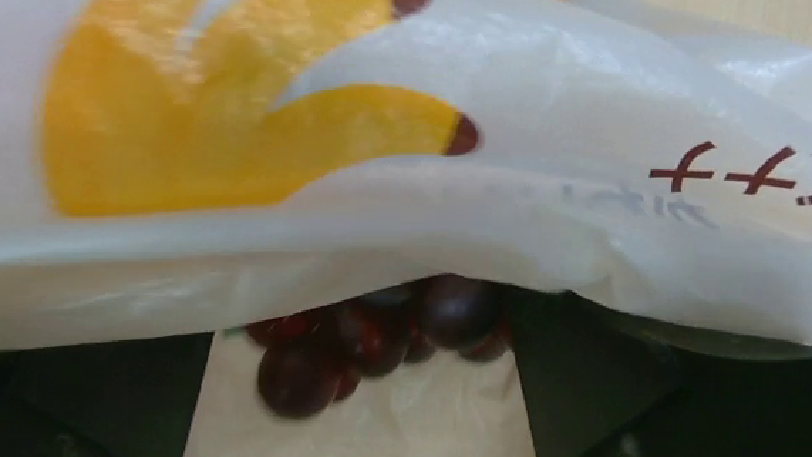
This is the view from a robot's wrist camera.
1. Say whether the red fruit located at 373,336 is less than 0.44 inches from the pincer tips.
[A] No [B] Yes
A
